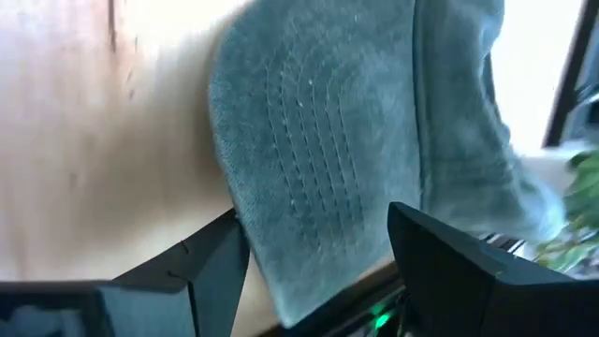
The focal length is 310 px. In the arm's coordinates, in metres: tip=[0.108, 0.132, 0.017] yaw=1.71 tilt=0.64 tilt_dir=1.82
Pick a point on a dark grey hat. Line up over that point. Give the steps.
Dark grey hat: pixel (354, 117)
Going straight down, the gripper lands at: (303, 207)
Error right in the image ≈ 0.027 m
Error up in the image ≈ 0.034 m
Image right, in the arm's axes = (cos(yaw), sin(yaw)) = (cos(1.71), sin(1.71)) = (-0.139, 0.990)
Image up, in the arm's axes = (-sin(yaw), cos(yaw)) = (-0.990, -0.139)
Move = error right × image right + error up × image up = 0.027 × (-0.139, 0.990) + 0.034 × (-0.990, -0.139) = (-0.037, 0.022) m
Target = tip + move = (0.108, 0.132) + (-0.037, 0.022) = (0.071, 0.154) m
Distance to move = √((-0.037)² + 0.022²) = 0.043 m
Lined up to begin with (within 0.02 m)? 0.043 ≥ 0.02, so no
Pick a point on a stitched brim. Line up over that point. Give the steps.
Stitched brim: pixel (313, 117)
Going straight down, the gripper lands at: (303, 207)
Error right in the image ≈ 0.005 m
Error up in the image ≈ 0.036 m
Image right, in the arm's axes = (cos(yaw), sin(yaw)) = (cos(1.71), sin(1.71)) = (-0.139, 0.990)
Image up, in the arm's axes = (-sin(yaw), cos(yaw)) = (-0.990, -0.139)
Move = error right × image right + error up × image up = 0.005 × (-0.139, 0.990) + 0.036 × (-0.990, -0.139) = (-0.036, 0.000) m
Target = tip + move = (0.108, 0.132) + (-0.036, 0.000) = (0.072, 0.132) m
Distance to move = √((-0.036)² + 0.000²) = 0.036 m
Lined up to begin with (within 0.02 m)? 0.036 ≥ 0.02, so no
